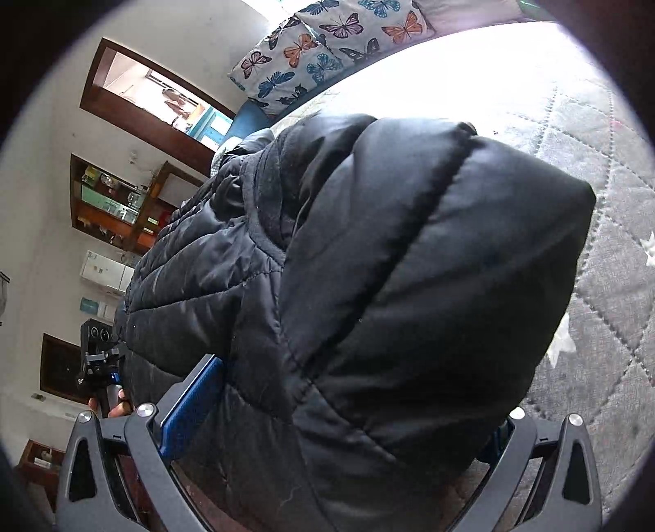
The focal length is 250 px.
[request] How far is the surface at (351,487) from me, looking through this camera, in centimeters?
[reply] 5.3
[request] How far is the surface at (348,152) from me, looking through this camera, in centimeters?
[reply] 8.1
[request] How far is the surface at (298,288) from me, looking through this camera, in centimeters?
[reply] 8.1
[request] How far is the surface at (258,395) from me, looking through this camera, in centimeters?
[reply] 8.5
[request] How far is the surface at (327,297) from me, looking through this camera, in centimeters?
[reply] 7.0
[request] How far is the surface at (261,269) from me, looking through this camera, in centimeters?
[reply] 10.0
